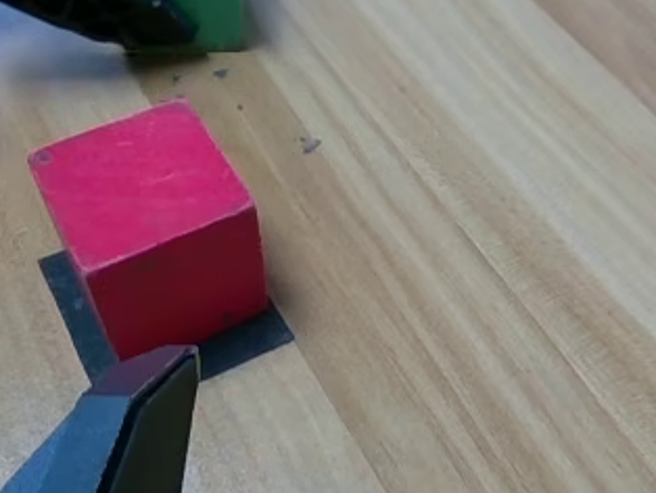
**Question:** Calculate the distance from the spot at pixel (272,38) to the spot at pixel (65,155). Use centimeters.
**Answer:** Approximately 11.2 centimeters

**Question:** I want to know how far the spot at pixel (510,485) is from the camera. Use centimeters.
**Answer:** Approximately 18.2 centimeters

**Question:** Tell me which of the spot at pixel (617,370) and the spot at pixel (272,38) sits nearer to the lens.
**Answer:** The spot at pixel (617,370)

**Question:** What distance separates the spot at pixel (11,437) from the spot at pixel (510,485)? Use centimeters.
**Answer:** Approximately 11.6 centimeters

**Question:** Can you tell me which is farther away, the spot at pixel (270,245) or the spot at pixel (11,437)?
**Answer:** The spot at pixel (270,245)

**Question:** So how far away from us is the spot at pixel (519,322) in this picture? Use centimeters.
**Answer:** Approximately 21.1 centimeters

**Question:** At what distance from the camera does the spot at pixel (65,155) appear? Use centimeters.
**Answer:** Approximately 19.4 centimeters

